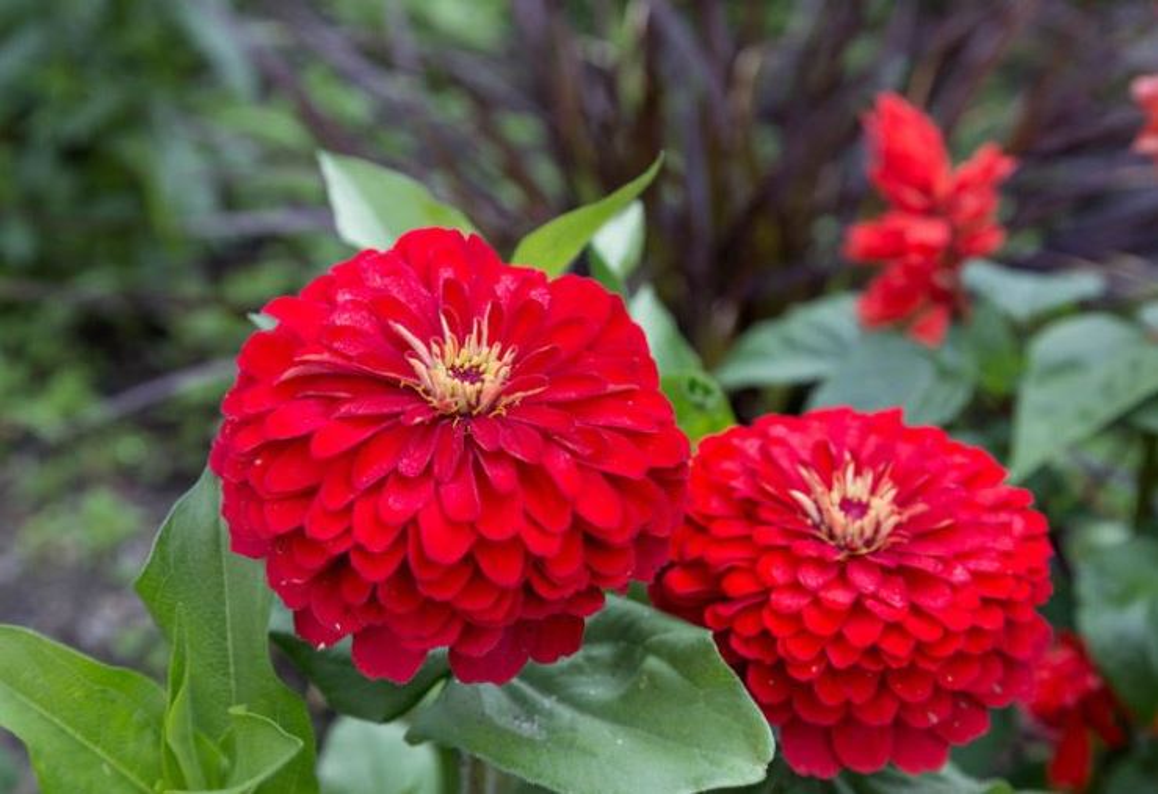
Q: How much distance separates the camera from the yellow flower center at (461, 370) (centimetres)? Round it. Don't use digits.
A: Thirty-eight centimetres
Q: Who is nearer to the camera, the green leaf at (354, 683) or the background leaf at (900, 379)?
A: The green leaf
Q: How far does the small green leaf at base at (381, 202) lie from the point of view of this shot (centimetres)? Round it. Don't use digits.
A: Forty-eight centimetres
